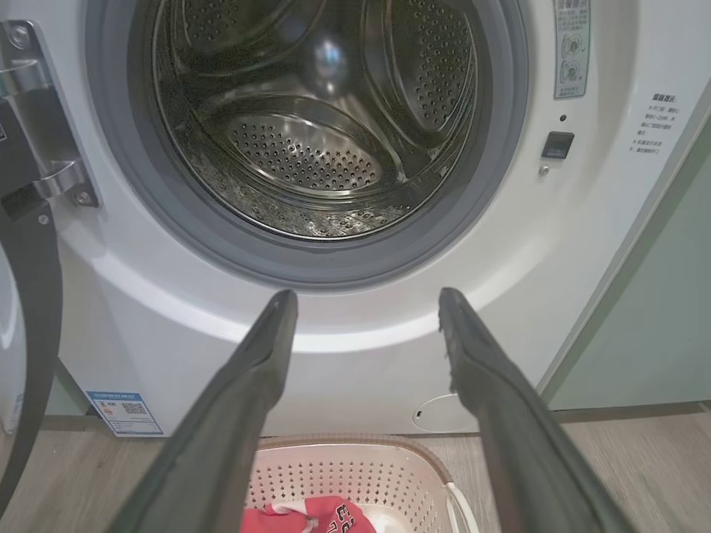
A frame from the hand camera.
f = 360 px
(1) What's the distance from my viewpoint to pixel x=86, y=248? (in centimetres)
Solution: 35 centimetres.
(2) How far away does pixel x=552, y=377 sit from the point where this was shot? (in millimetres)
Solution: 519 millimetres.
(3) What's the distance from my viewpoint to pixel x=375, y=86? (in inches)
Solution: 24 inches.
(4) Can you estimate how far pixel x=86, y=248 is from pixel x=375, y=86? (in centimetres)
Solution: 49 centimetres.
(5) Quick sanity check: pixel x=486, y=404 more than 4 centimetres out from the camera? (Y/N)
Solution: Y.
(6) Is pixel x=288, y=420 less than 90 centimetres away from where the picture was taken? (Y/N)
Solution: Y.
